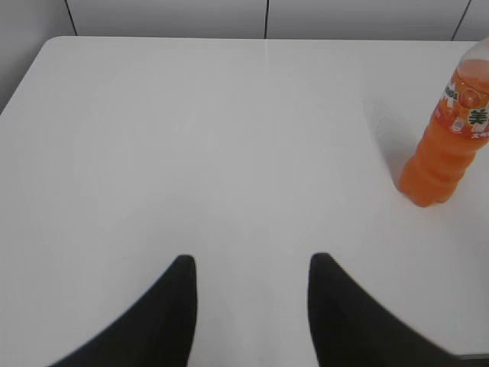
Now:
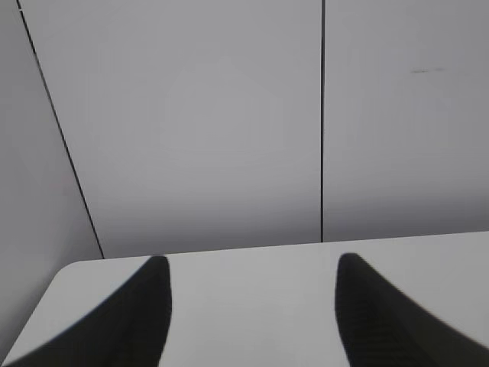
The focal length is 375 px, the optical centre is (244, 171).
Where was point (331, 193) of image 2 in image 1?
out of view
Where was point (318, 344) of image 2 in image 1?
[249, 87]
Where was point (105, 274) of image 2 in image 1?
[87, 41]
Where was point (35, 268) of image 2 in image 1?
[28, 30]
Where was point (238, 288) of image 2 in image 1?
[195, 57]
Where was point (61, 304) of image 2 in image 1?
[54, 56]
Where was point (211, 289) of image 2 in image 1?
[174, 56]
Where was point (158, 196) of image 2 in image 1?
out of view
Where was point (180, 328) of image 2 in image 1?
[151, 74]
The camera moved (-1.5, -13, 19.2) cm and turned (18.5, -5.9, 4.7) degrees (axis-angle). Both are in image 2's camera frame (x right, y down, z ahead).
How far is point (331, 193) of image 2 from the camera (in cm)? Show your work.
In image 1: out of view, so can't triangulate
Estimated depth ≈ 62.3 cm
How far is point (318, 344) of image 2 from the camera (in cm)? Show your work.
In image 1: (249, 87)
Lens distortion: small
Corrected for the turn = (249, 87) rotated by (-18.5, 5.9, -4.7) degrees = (286, 208)
Shift in y = 208 − 344 = -136 px
Pixels from centre = 208 − 171 = 37 px
Depth = (focal length × move down − pixels from centre × move ahead) ÷ shift = (375 × (-13) − 37 × 19.2) ÷ (-136) = (-4875 − 710.4) ÷ (-136) = -5585.4 ÷ (-136) = 41.1 cm
